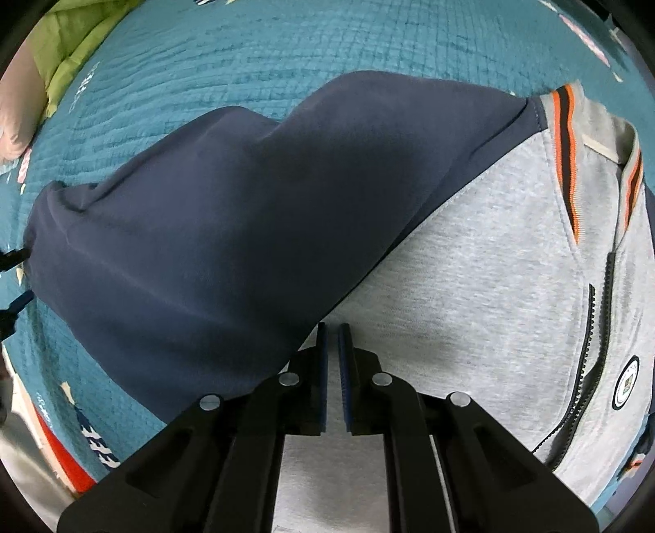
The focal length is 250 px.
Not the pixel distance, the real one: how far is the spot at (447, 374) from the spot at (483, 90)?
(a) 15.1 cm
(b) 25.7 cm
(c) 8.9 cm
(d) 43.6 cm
(a)
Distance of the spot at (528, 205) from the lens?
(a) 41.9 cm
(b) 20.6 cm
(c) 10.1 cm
(c)
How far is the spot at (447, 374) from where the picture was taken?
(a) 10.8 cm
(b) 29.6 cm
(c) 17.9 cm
(a)
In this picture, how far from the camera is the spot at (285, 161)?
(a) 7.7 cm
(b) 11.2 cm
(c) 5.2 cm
(b)
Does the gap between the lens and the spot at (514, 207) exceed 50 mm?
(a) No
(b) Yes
(b)
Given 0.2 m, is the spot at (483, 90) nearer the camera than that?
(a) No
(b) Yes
(b)
